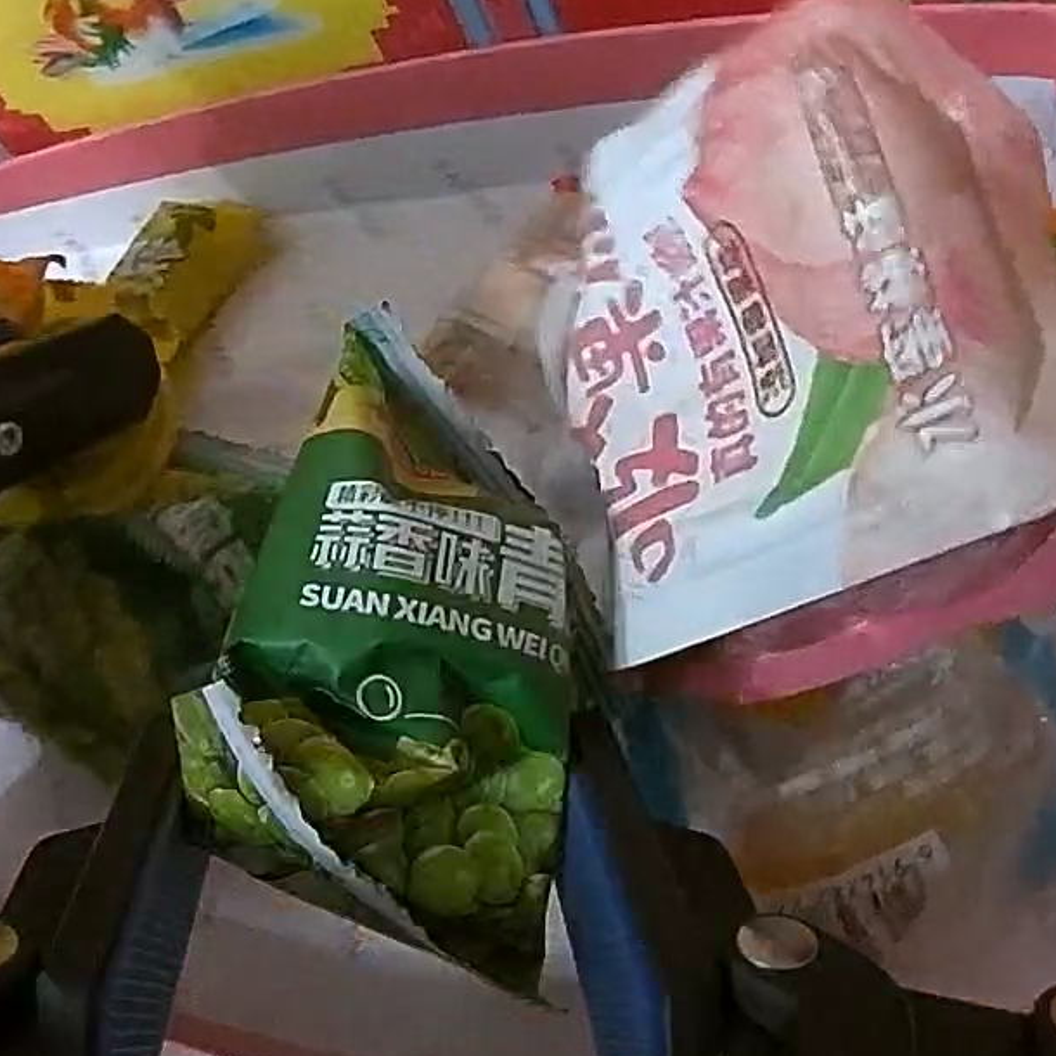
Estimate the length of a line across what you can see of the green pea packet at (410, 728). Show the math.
Real size ≈ 4.9 cm
Edge pixels: (328, 905), (522, 488)
Size in pixels = √((522 − 328)² + (905 − 488)²) = 460 px
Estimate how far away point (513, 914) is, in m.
0.10
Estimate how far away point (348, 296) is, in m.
0.21
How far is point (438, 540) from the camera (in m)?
0.11
